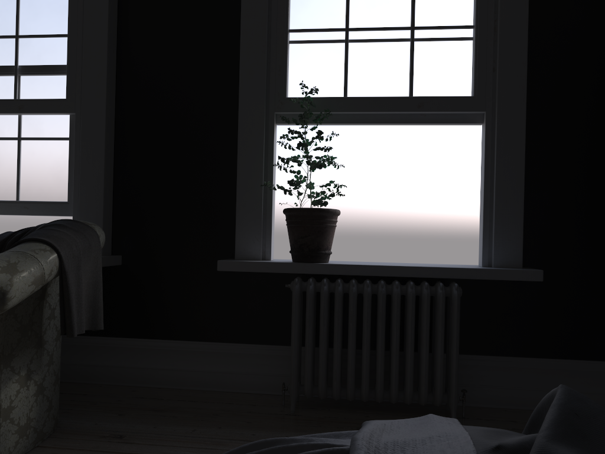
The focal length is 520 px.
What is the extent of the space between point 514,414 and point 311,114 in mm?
2270

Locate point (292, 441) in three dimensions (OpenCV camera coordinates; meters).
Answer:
(-0.02, 0.43, 1.11)

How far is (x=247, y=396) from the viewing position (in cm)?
350

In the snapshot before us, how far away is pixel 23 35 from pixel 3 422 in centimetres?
274

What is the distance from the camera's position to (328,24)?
3.48 meters

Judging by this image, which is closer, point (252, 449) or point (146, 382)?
point (252, 449)

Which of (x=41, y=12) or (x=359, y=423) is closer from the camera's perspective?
(x=359, y=423)

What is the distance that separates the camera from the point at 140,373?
3667 millimetres

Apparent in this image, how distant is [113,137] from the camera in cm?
371

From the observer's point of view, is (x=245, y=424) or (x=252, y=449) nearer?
(x=252, y=449)

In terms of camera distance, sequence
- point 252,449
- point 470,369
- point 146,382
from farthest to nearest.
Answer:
1. point 146,382
2. point 470,369
3. point 252,449

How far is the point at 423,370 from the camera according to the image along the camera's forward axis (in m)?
3.11

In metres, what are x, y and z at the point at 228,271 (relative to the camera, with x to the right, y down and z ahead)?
(-0.47, 0.21, 3.34)

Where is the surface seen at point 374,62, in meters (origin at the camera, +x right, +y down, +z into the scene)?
(0.47, -1.15, 3.45)

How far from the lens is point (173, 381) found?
3.63 meters

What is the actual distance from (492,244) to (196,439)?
2114 millimetres

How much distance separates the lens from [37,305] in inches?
99.5

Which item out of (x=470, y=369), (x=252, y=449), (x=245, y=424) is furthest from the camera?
(x=470, y=369)

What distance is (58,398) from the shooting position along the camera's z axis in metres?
2.84

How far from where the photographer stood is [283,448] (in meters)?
0.98

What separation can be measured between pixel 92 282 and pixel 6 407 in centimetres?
67

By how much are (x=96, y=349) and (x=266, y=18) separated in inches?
101

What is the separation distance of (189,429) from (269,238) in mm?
1279
